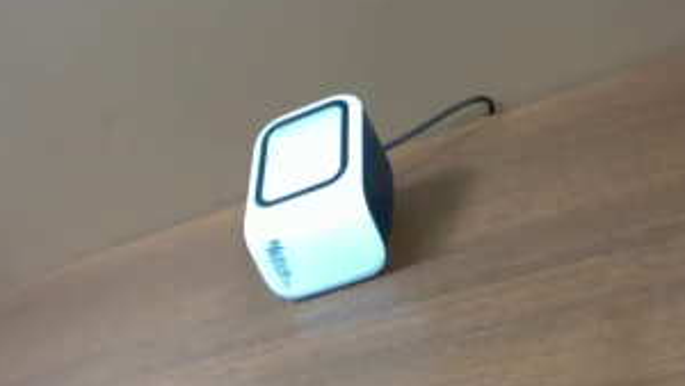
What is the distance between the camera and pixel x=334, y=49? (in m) 0.624 meters
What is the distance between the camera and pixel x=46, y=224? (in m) 0.800 meters
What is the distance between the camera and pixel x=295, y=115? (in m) 0.549 meters
